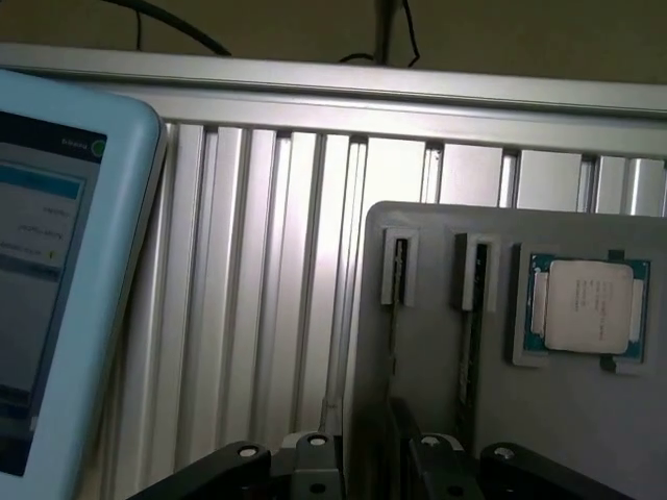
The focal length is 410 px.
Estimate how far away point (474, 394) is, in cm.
20.1
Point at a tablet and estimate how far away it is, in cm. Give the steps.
Location: (81, 150)
Opposite edges: (82, 89), (82, 456)
Apparent span = 456 - 89 = 367 px
Real span ≈ 17.2 cm
Distance = focal length × real span / apparent span = 410 × 17.2 / 367 = 19.2 cm
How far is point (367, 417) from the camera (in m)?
0.208
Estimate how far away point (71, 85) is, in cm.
19.0
